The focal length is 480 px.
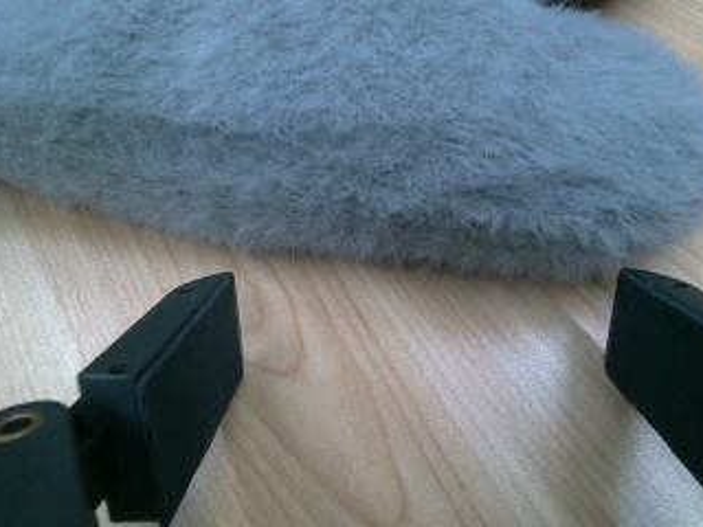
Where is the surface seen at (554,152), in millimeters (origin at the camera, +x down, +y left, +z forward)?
(-22, -40, 91)

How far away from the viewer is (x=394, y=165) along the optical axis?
0.096 meters

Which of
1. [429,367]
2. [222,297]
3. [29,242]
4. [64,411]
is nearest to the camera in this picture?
[64,411]

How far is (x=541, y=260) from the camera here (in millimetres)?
103

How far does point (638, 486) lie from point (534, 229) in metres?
0.053

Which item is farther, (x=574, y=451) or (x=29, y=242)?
(x=29, y=242)

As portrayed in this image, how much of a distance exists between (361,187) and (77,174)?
0.213ft

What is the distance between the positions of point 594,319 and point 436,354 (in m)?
0.037

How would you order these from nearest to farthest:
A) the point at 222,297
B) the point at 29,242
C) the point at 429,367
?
the point at 222,297 → the point at 429,367 → the point at 29,242

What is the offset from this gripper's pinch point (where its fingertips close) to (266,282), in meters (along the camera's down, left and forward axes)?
(-0.002, 0.036, 0.002)

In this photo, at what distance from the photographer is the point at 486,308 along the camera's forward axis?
10.7cm

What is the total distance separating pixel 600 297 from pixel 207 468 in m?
0.092

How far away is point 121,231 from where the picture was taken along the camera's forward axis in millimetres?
123

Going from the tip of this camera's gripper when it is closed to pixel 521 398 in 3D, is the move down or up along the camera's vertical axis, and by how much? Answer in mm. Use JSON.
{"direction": "down", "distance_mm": 22}

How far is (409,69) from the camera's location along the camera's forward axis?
97 mm

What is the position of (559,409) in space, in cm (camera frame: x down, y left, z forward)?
(3.0, -4.3, 9.6)

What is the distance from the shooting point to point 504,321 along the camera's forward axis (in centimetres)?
10.6

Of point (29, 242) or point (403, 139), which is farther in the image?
point (29, 242)

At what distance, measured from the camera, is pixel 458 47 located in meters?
0.099

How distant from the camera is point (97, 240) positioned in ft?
0.402

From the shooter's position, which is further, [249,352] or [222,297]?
[249,352]

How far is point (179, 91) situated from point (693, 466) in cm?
11.1

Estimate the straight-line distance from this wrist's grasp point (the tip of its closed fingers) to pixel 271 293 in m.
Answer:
0.034

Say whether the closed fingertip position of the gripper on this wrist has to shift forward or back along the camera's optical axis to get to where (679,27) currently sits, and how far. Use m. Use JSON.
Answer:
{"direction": "forward", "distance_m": 0.039}

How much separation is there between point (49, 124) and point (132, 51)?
0.076 ft

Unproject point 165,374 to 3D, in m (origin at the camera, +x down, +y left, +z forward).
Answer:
(0.014, 0.024, 0.063)

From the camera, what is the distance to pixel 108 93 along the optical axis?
0.325 ft
